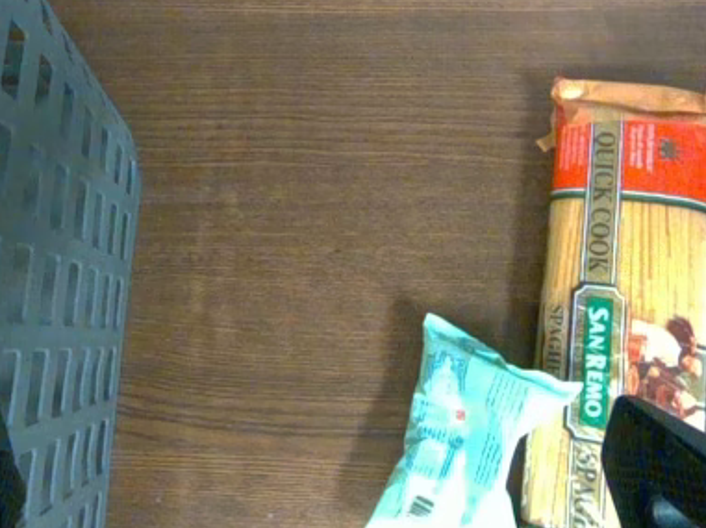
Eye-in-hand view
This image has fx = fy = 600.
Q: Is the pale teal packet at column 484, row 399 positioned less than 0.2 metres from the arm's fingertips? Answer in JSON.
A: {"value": false}
